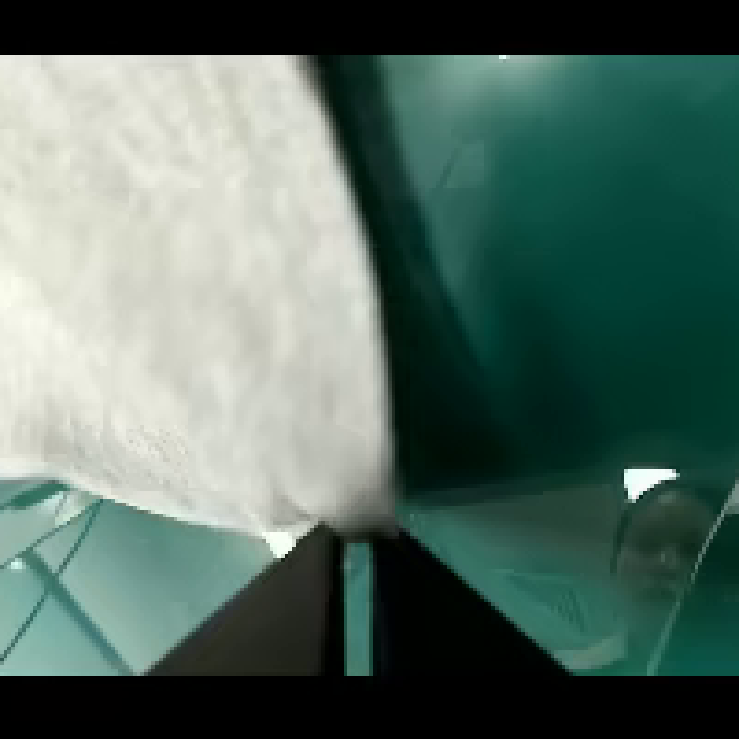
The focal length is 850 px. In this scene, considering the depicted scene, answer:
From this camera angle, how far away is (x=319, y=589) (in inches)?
5.05

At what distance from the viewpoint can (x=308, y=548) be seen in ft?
0.48

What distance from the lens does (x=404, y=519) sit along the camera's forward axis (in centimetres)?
16.7

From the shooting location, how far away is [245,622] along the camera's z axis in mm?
114
